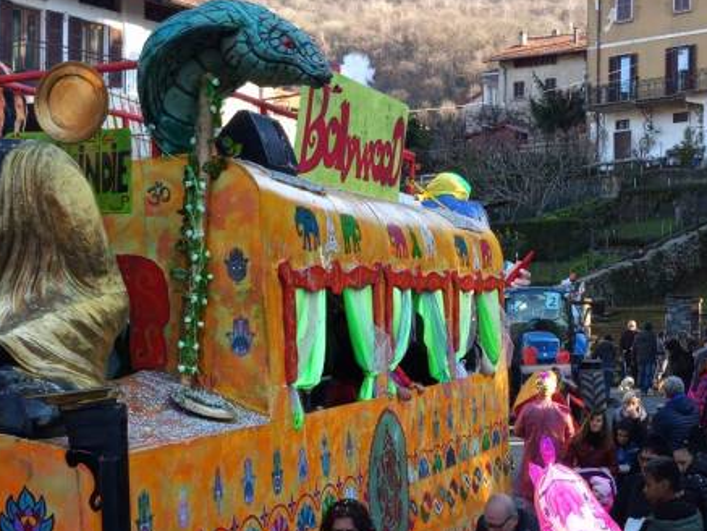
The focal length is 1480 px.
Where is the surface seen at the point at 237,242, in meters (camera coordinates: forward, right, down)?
(8.49, -0.66, -0.13)

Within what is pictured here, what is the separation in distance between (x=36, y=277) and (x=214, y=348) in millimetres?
1181

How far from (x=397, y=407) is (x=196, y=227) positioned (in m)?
2.83

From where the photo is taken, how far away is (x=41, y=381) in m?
7.28

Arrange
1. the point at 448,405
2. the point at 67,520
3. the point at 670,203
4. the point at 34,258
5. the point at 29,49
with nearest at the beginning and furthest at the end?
the point at 67,520
the point at 34,258
the point at 448,405
the point at 29,49
the point at 670,203

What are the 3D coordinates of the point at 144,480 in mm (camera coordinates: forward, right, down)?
(6802, -957, 985)

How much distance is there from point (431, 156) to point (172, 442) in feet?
152

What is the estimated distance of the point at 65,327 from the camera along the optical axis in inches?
303

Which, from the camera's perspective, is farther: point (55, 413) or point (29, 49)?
point (29, 49)

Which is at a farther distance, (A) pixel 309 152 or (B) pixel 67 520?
(A) pixel 309 152

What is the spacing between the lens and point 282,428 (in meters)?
8.53

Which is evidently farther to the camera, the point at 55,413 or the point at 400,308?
the point at 400,308

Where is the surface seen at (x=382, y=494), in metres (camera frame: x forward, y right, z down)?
(10.18, 0.20, 1.58)

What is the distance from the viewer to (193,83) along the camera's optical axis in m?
8.96

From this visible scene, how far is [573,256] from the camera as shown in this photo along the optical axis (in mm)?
47480

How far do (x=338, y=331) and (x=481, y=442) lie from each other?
9.96 ft

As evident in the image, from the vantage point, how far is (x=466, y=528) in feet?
40.2

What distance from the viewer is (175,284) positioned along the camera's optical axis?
8693mm

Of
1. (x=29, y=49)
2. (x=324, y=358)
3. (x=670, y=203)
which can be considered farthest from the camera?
(x=670, y=203)

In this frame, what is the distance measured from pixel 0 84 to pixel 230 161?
7.42 ft

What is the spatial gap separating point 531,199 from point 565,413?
1555 inches

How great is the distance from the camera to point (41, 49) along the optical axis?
28.4m

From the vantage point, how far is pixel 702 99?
2293 inches
